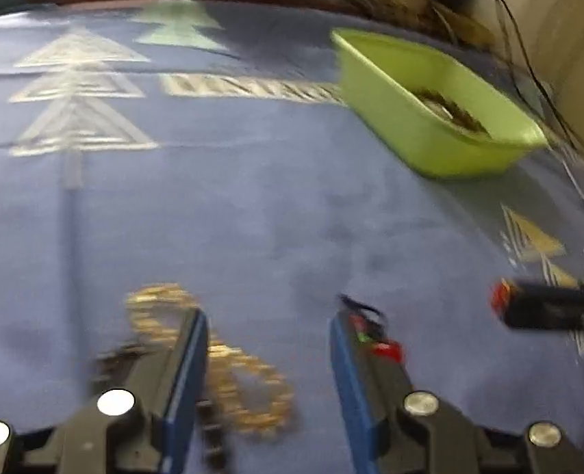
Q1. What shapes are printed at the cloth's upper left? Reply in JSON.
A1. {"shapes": "stacked triangles, like a tree"}

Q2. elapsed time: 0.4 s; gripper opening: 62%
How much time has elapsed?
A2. The elapsed time is 0.4 s.

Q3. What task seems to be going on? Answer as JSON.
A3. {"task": "picking up small items, perhaps to put them in a container"}

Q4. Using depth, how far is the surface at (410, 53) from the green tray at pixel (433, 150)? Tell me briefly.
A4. About 17.7 cm, straight-line.

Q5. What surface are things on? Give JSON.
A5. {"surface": "a blue patterned cloth"}

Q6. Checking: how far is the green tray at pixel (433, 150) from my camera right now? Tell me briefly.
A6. Maybe 29.0 cm.

